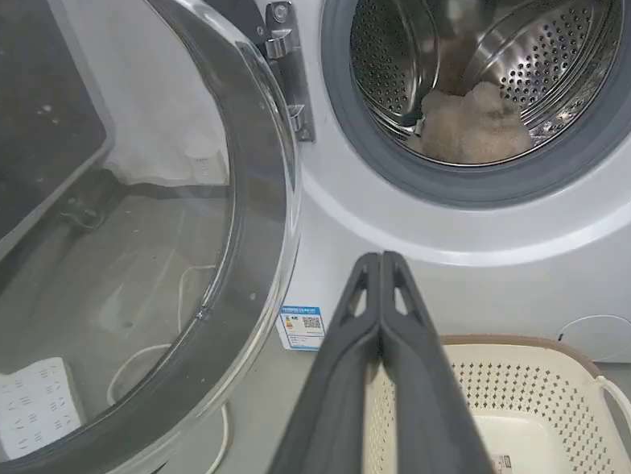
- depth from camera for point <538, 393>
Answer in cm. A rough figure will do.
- Roughly 52 centimetres from the viewpoint.
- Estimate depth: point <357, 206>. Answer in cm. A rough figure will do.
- It's 52 centimetres away.
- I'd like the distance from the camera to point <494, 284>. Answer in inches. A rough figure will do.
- Approximately 20 inches.
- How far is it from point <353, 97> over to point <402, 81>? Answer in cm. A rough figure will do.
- 38 centimetres or so.
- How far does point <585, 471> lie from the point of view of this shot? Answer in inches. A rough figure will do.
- Around 17 inches.
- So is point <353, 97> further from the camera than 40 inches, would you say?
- No
